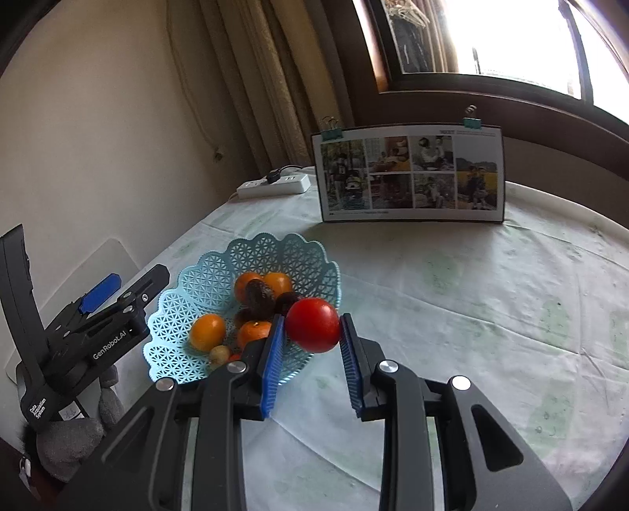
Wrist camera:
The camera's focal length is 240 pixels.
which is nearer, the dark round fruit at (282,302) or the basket the dark round fruit
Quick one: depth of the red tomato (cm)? 11.1 centimetres
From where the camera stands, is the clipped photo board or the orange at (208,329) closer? the orange
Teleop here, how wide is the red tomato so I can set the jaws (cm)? 2.9 centimetres
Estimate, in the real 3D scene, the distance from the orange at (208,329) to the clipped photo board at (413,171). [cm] 32.8 centimetres
